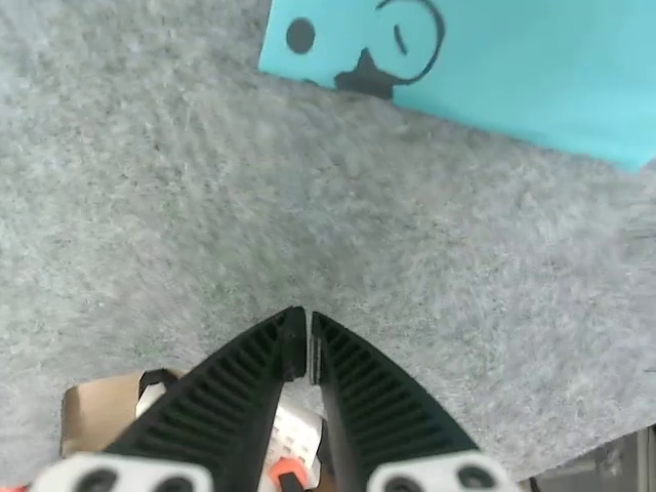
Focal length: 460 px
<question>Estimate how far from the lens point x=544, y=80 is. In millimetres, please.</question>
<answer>That's 158 millimeters.</answer>
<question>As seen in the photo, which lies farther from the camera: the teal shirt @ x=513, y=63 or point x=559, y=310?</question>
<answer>Point x=559, y=310 sits farther back.</answer>
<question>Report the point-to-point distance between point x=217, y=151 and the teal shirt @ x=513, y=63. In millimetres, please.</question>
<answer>Roughly 118 millimeters in a straight line.</answer>
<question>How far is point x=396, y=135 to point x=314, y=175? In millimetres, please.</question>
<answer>About 38 millimeters.</answer>
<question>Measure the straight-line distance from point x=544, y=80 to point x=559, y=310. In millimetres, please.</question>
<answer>Roughly 110 millimeters in a straight line.</answer>
